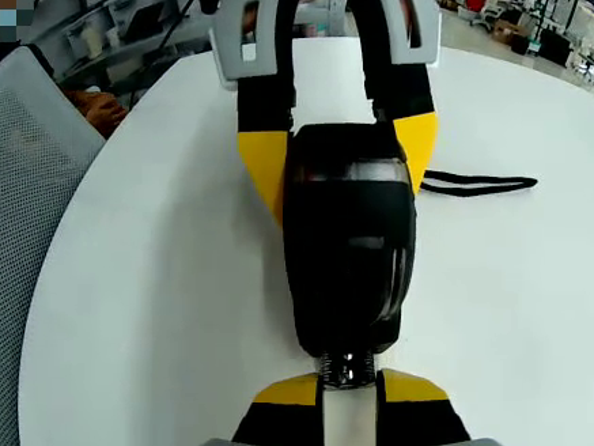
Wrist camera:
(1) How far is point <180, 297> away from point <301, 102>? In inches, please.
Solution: roughly 8.2 inches
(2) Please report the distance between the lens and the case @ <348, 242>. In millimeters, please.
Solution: Depth: 84 millimeters.
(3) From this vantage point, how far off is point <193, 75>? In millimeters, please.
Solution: About 354 millimeters.
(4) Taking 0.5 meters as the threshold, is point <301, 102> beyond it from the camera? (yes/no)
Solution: no
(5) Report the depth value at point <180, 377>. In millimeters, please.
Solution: Its depth is about 127 millimeters.
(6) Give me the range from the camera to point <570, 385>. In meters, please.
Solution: 0.088 meters from the camera.
